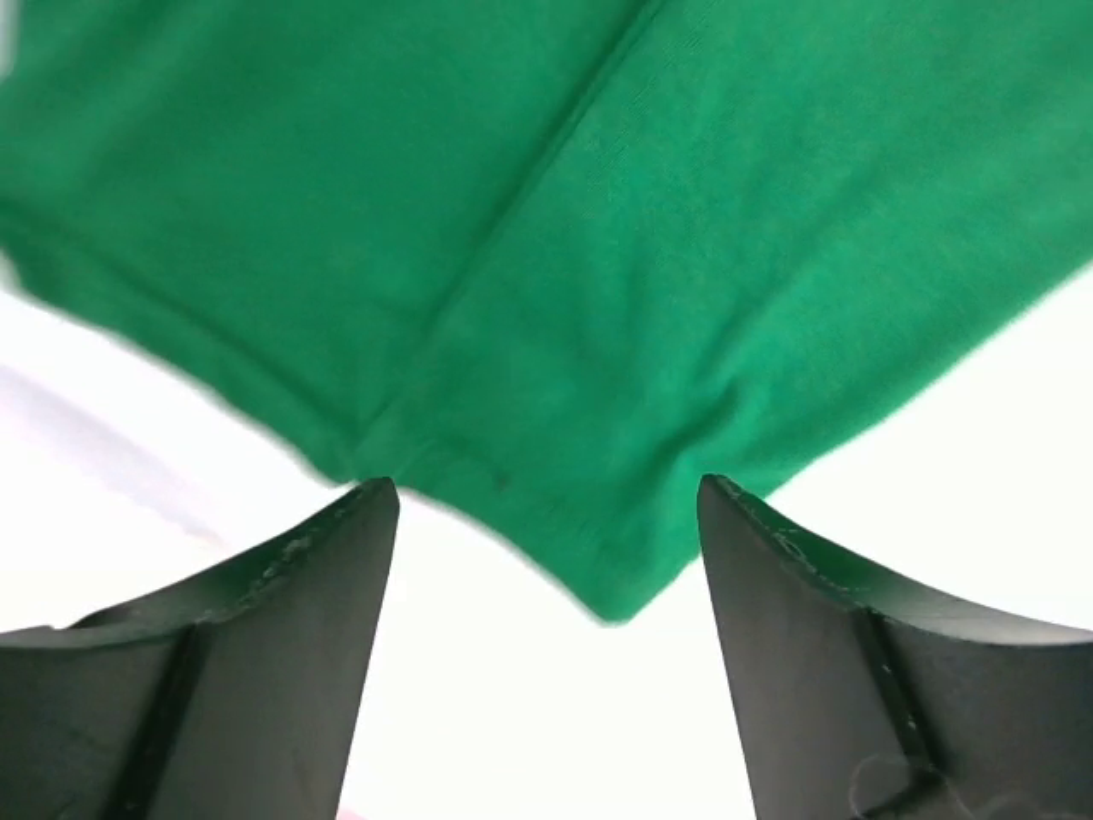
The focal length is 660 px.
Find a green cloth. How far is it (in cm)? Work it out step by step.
Position in the image: (682, 257)
Endpoints: (62, 310), (1022, 310)
Apparent size = 1022 - 62 = 960 px
Physical size ≈ 22.6 cm
Distance = focal length * physical size / apparent size = 660 * 22.6 / 960 = 15.5 cm
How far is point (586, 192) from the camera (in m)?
0.14
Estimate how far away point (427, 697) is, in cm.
27.8
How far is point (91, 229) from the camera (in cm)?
15.3
